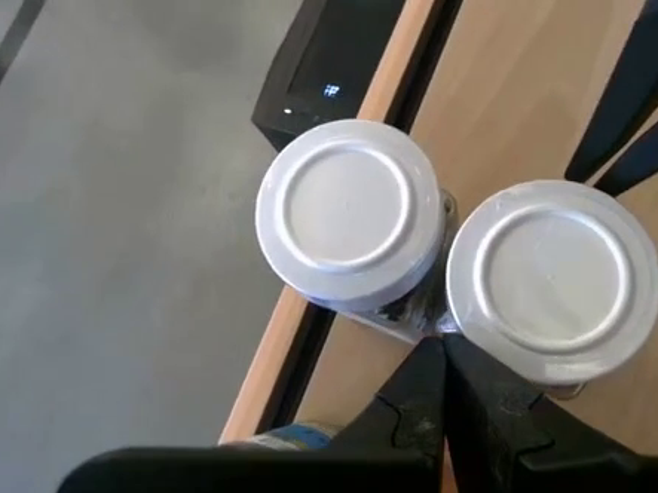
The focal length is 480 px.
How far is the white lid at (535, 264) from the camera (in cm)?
9.6
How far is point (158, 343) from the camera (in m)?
1.126
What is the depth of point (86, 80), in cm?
132.3
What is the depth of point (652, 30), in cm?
9.6
